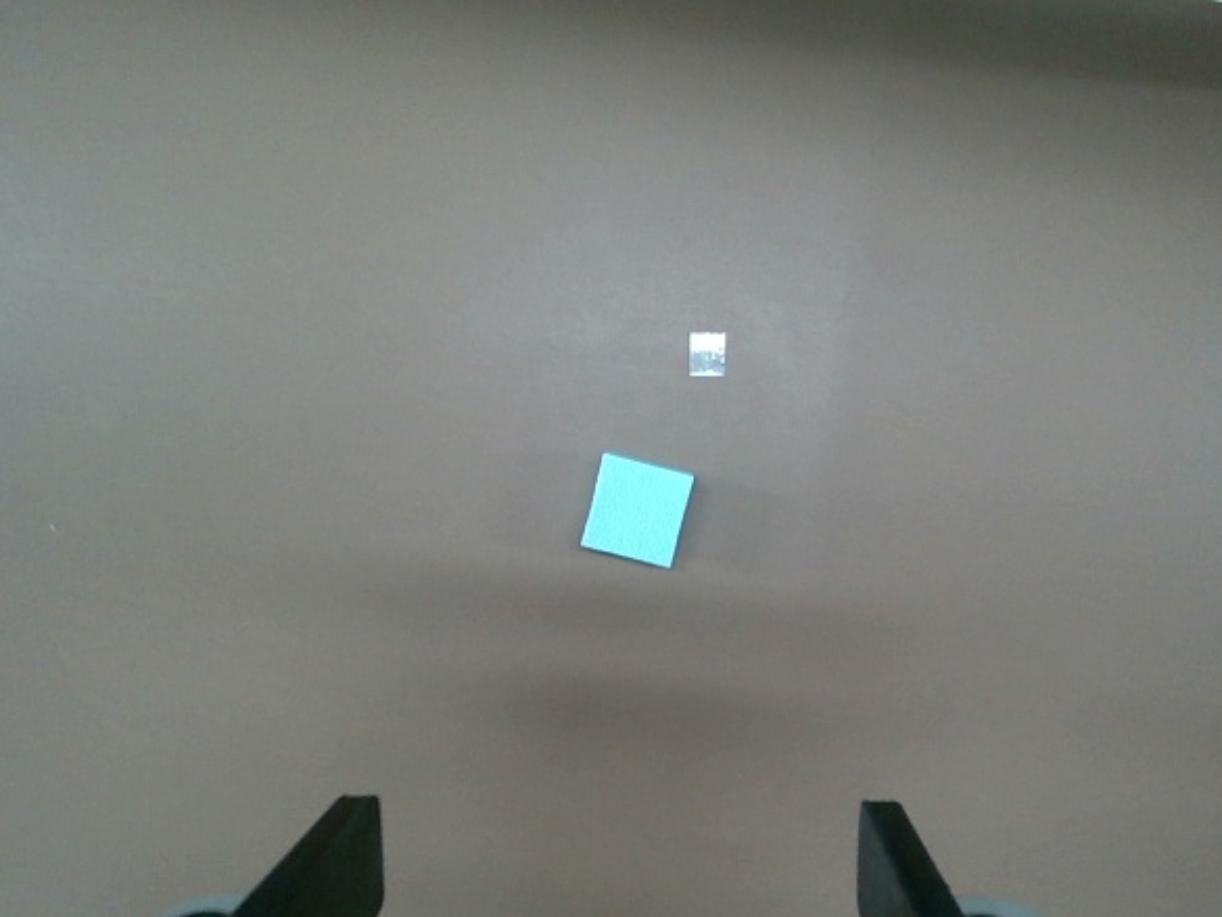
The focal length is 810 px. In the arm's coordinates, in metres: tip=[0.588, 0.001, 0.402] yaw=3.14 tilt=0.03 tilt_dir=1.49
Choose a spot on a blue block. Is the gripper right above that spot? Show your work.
Blue block: pixel (638, 506)
Where the gripper would land: (660, 544)
Error right in the image ≈ -0.014 m
Error up in the image ≈ 0.024 m
Image right, in the arm's axes = (cos(yaw), sin(yaw)) = (cos(3.14), sin(3.14)) = (-1.000, 0.002)
Image up, in the arm's axes = (-sin(yaw), cos(yaw)) = (-0.002, -1.000)
Move = error right × image right + error up × image up = -0.014 × (-1.000, 0.002) + 0.024 × (-0.002, -1.000) = (0.014, -0.024) m
New position = tip + move = (0.588, 0.001) + (0.014, -0.024) = (0.602, -0.023) m
Distance to move = √(0.014² + (-0.024)²) = 0.028 m
Lined up (within 0.02 m)? 0.028 ≥ 0.02, so no
